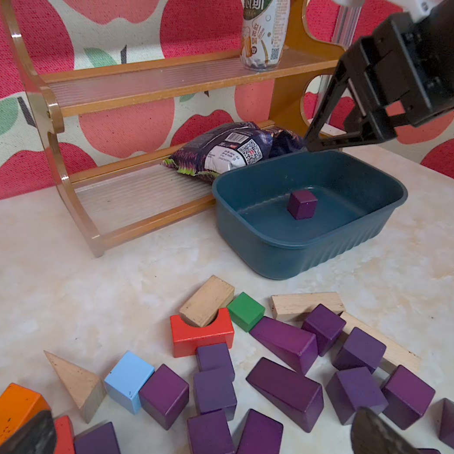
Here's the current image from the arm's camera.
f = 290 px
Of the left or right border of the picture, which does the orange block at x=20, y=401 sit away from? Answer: Right.
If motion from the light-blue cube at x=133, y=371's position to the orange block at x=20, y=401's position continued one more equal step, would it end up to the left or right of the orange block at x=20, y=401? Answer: Left.
